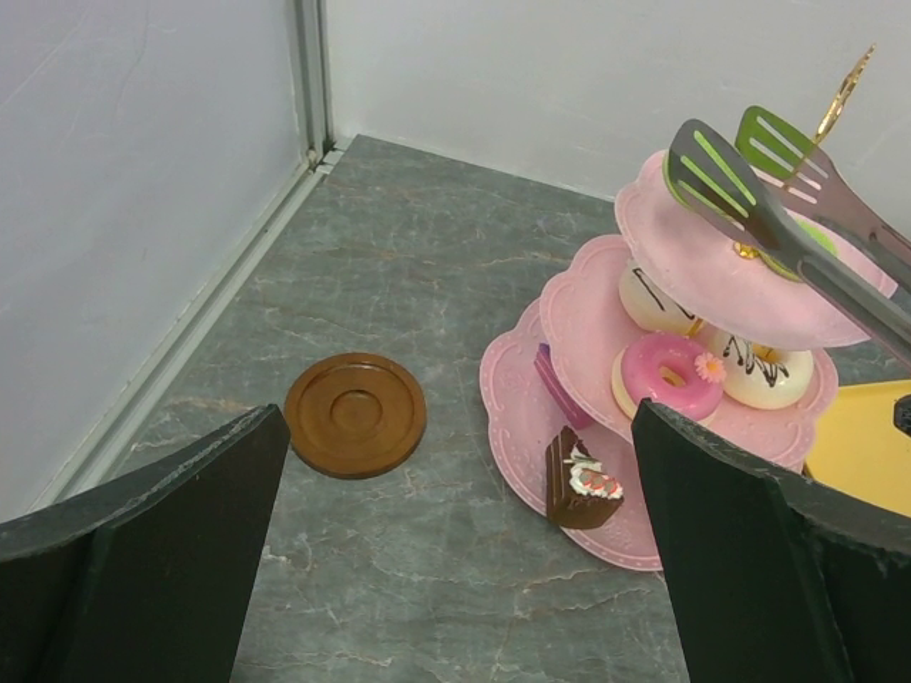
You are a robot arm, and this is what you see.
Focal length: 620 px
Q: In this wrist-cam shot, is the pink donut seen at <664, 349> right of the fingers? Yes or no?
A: Yes
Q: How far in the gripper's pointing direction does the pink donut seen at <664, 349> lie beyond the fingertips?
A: About 16.4cm
